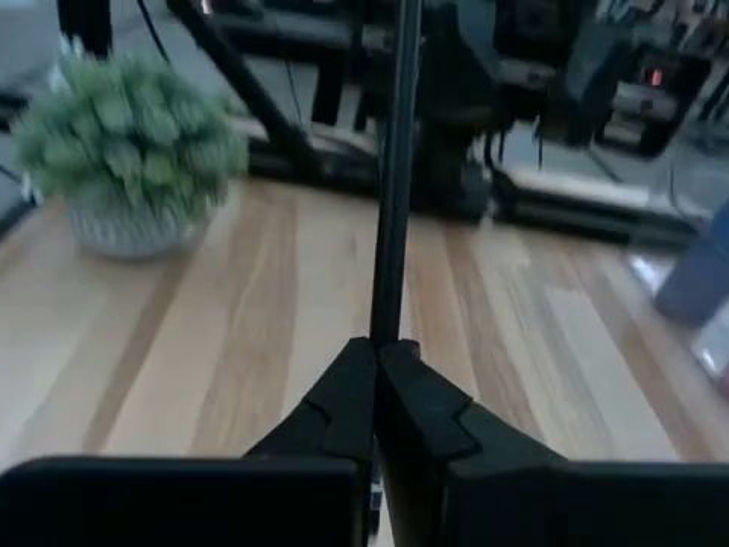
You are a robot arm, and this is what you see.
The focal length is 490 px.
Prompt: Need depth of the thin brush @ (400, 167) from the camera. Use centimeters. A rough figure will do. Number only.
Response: 11

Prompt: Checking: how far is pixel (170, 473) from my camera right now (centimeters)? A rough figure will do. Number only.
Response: 3

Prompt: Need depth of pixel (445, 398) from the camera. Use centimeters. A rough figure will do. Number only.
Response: 8

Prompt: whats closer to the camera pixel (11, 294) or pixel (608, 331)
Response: pixel (11, 294)

